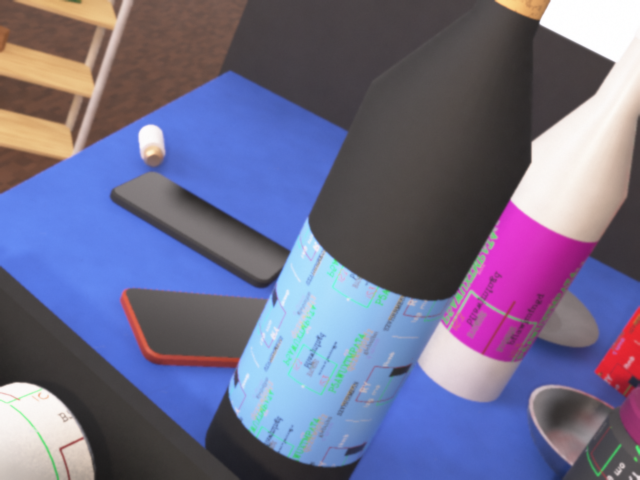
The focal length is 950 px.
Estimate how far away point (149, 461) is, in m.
0.44
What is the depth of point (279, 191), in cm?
89.3
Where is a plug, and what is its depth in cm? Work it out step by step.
Location: (152, 146)
Edge pixels: (140, 148), (163, 144)
Apparent size = sqrt((163 - 140)^2 + (148 - 144)^2) = 23 px
True size ≈ 2.1 cm
Depth = focal length * true size / apparent size = 950 * 2.1 / 23 = 86.7 cm
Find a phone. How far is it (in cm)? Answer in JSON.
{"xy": [203, 228], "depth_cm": 75.3}
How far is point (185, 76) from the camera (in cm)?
282.6
